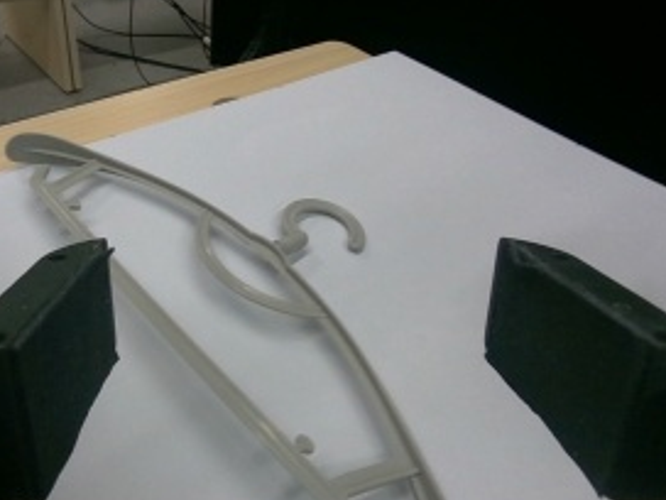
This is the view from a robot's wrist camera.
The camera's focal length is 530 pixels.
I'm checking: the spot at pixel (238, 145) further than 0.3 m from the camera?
yep
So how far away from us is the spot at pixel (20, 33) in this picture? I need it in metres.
1.737 m
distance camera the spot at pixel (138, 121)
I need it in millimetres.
526 mm
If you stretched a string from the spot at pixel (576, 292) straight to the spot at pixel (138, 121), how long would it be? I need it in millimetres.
521 mm
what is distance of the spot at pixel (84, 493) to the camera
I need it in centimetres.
24.6 cm
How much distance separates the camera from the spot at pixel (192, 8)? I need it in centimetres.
182.4 cm
